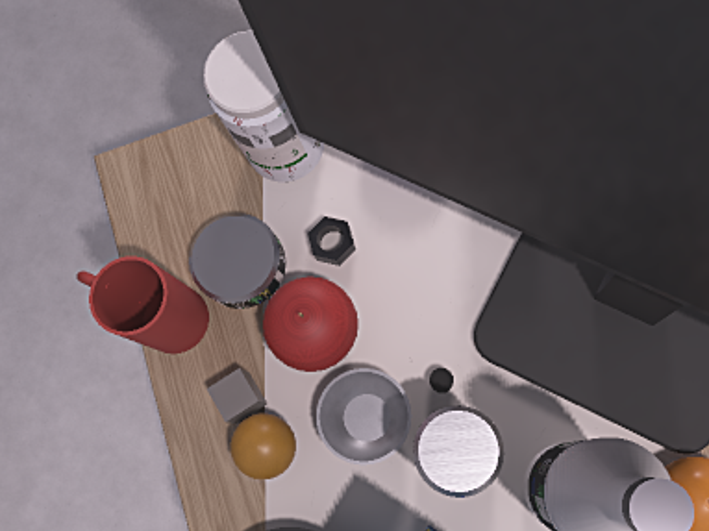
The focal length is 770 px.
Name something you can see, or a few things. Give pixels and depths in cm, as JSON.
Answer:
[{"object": "ball", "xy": [263, 446], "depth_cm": 63.6}, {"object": "mug", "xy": [139, 298], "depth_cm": 71.4}, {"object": "can", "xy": [237, 261], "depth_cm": 70.1}]

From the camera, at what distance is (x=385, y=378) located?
0.664m

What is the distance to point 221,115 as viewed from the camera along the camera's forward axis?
2.063ft

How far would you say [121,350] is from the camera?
1496 mm

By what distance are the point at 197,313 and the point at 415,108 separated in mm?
325

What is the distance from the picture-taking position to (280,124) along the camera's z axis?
2.086ft

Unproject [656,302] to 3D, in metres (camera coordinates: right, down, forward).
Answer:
(0.237, 0.029, 0.603)

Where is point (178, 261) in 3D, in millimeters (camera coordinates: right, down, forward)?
(-170, -3, 746)

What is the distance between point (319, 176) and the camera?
0.750m

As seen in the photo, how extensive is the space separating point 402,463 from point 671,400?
237 millimetres

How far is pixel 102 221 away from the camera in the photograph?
1.568m

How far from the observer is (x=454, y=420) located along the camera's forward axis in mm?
558

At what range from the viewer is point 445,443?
555 millimetres
